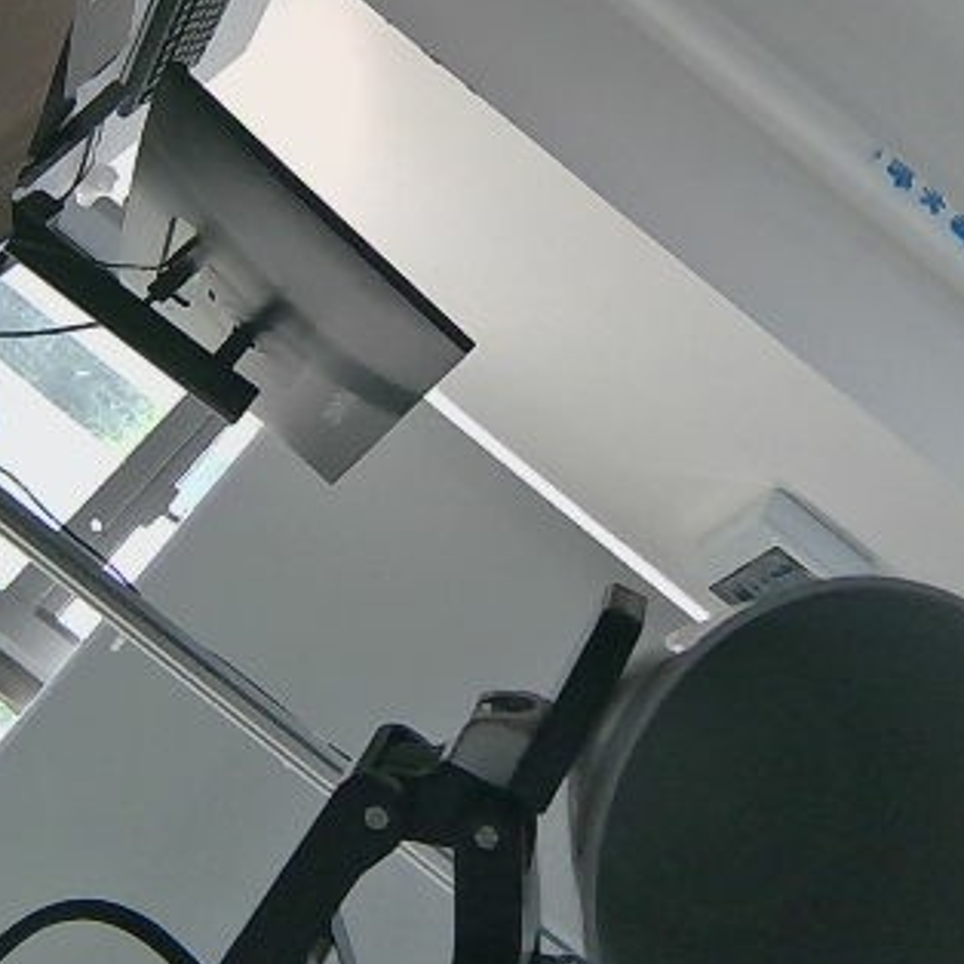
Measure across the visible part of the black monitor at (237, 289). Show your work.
True size ≈ 30.8 cm
Opposite edges: (132, 191), (388, 429)
Size in the image = √((388 - 132)² + (429 - 191)²) = 350 px
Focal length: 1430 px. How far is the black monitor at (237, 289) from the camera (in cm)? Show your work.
Distance = focal length × true size / size in the image = 1430 × 30.8 / 350 = 125.8 cm
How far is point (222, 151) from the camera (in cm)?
109.4
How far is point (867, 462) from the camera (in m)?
2.544
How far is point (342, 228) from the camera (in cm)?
107.1
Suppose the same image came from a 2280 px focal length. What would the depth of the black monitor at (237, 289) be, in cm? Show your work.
Distance = focal length × true size / size in the image = 2280 × 30.8 / 350 = 200.6 cm
